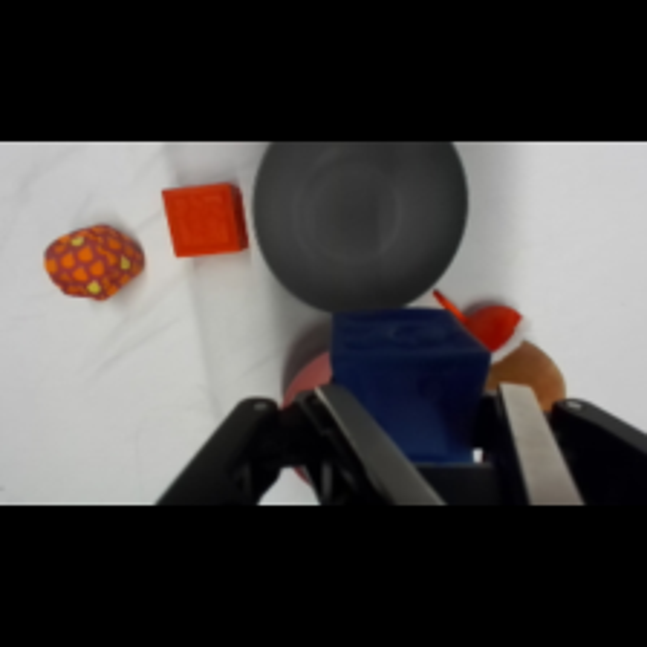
Q: check: width of the red cube < 8 centimeters? (Y/N)
A: Y
Q: Which has the larger distance to the camera, the red cube or the grey bowl?
A: The grey bowl is the farther one.
